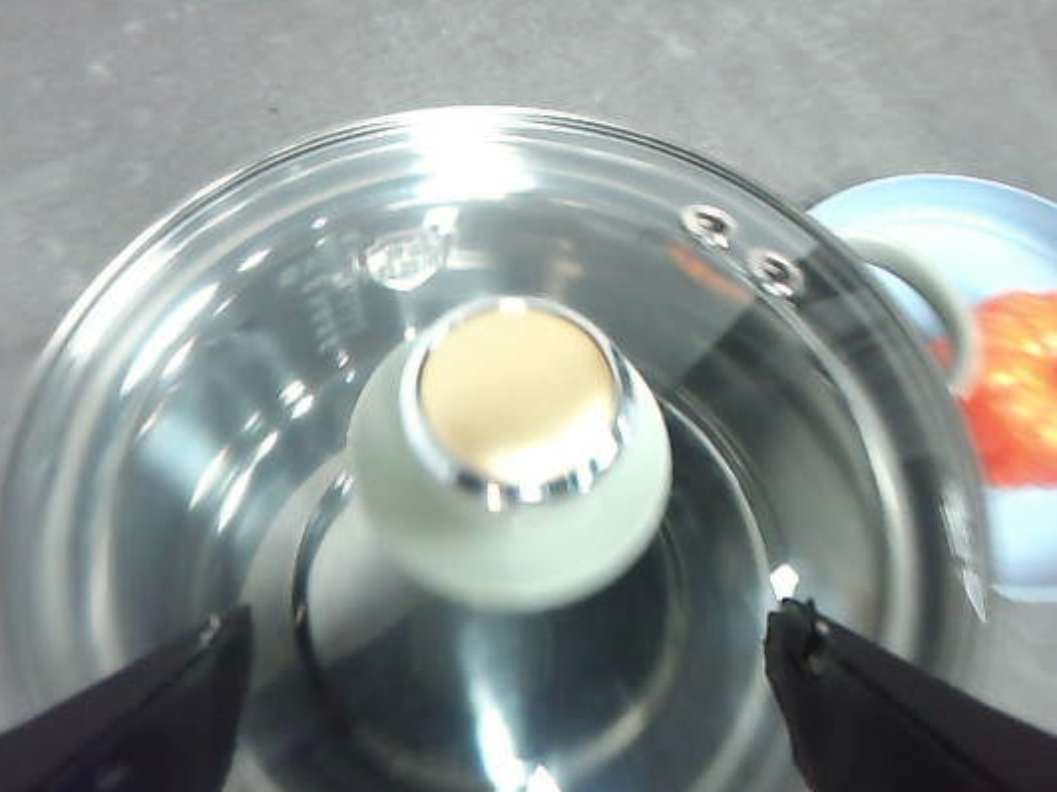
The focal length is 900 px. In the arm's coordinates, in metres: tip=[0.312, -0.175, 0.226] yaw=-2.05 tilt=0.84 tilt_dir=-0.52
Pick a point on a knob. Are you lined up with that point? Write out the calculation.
Knob: at (514, 448)
Where the gripper would land, going straight down: (493, 788)
Gap right in the image ≈ 0.001 m
Gap up in the image ≈ 0.041 m
Image right, in the arm's axes = (cos(yaw), sin(yaw)) = (cos(-2.05), sin(-2.05)) = (-0.461, -0.887)
Image up, in the arm's axes = (-sin(yaw), cos(yaw)) = (0.887, -0.461)
Move = gap right × image right + gap up × image up = 0.001 × (-0.461, -0.887) + 0.041 × (0.887, -0.461) = (0.036, -0.020) m
Goal = tip + move = (0.312, -0.175) + (0.036, -0.020) = (0.348, -0.195) m
Length of the move = √(0.036² + (-0.020)²) = 0.041 m
Lined up (within 0.02 m)? 0.041 ≥ 0.02, so no
